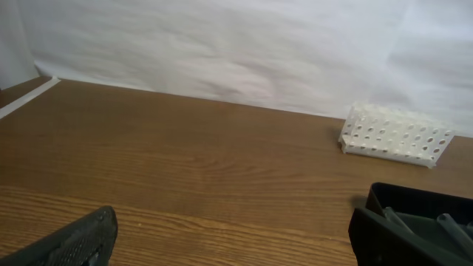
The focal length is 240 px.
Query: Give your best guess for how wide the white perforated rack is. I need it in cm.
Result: 9.5 centimeters.
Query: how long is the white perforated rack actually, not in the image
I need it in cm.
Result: 19.0 centimeters.
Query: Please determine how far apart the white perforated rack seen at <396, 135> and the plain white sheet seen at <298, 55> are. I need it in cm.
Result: 27.1 centimeters.
